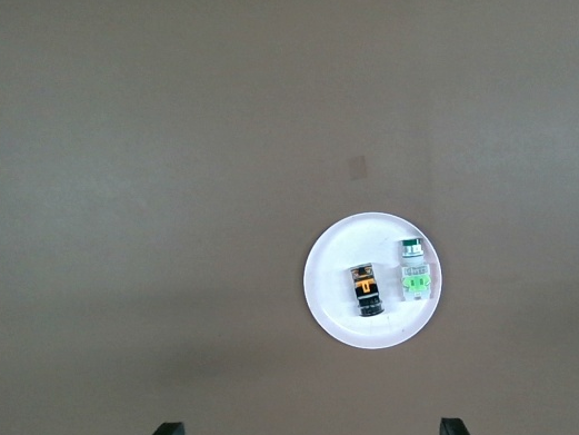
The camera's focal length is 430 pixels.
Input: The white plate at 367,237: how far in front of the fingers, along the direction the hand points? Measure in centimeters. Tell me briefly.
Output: That'd be 43cm.
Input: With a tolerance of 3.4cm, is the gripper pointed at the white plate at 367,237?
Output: No.
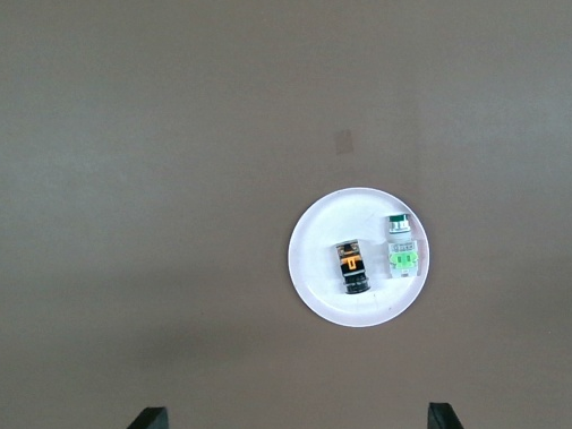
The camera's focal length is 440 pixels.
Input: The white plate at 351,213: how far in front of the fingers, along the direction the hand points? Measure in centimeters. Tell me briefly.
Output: That'd be 43cm.
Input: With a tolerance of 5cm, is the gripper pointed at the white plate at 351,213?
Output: No.
